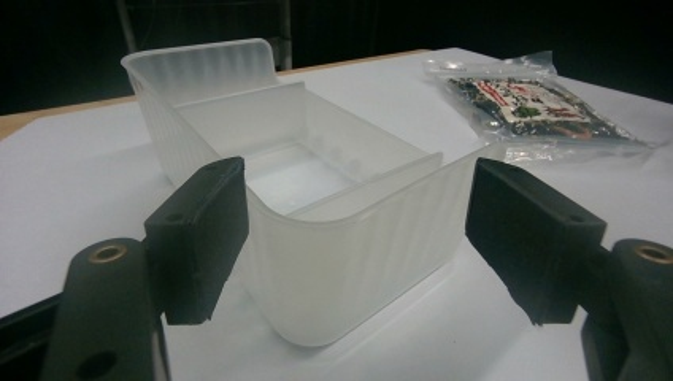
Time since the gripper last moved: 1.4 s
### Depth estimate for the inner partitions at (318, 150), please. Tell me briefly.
About 32.1 cm from the camera.

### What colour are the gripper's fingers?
Black

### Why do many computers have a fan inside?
A fan moves air through the computer to keep its parts from overheating.

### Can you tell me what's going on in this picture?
A translucent plastic bin sits on a white surface between two black gripper fingers, with a clear plastic packet lying behind it.

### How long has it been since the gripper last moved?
1.4 s

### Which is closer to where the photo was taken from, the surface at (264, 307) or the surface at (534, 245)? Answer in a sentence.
The surface at (534, 245) is closer to the camera.

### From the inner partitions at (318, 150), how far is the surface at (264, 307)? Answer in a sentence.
It comes to 17.9 cm.

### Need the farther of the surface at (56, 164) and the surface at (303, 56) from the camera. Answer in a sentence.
The surface at (303, 56), it's more distant.

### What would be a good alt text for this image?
Robot gripper reaching toward a frosted plastic bin on a white tabletop.

